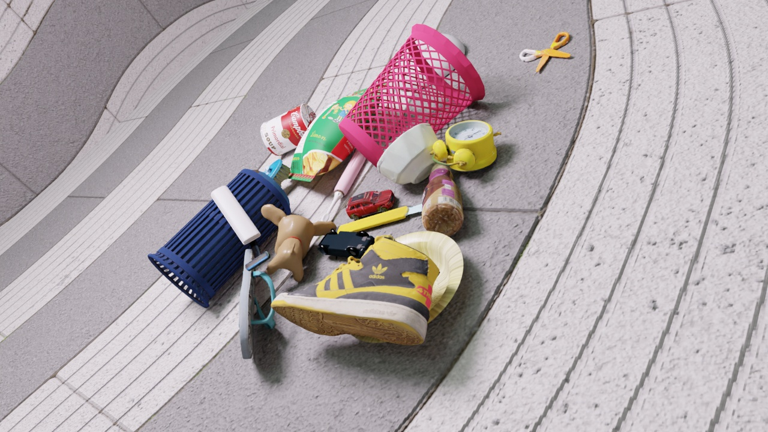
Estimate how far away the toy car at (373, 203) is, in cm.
94.9
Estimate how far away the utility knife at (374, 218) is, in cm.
91.1
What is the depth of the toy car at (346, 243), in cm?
89.2
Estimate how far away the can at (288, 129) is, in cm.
130.8
